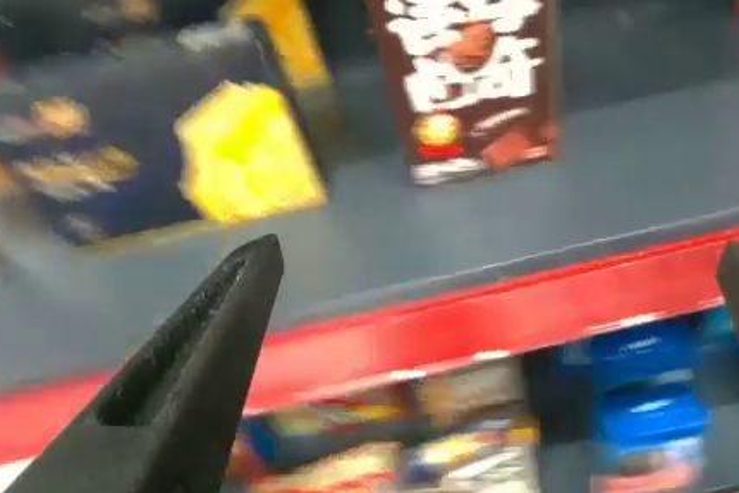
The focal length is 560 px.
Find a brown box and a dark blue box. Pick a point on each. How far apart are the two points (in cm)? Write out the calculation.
Brown box: at (464, 67), depth ≈ 29.2 cm
Dark blue box: at (146, 153), depth ≈ 30.5 cm
Offset across the image ≈ 17.8 cm
Depth offset = 30.5 − 29.2 = 1.3 cm
Total distance = √(offset across the image² + depth offset²) = √(17.8² + 1.3²) = 17.8 cm
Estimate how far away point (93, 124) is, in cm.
29.0
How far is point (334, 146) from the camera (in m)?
0.382
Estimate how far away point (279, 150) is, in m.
0.316
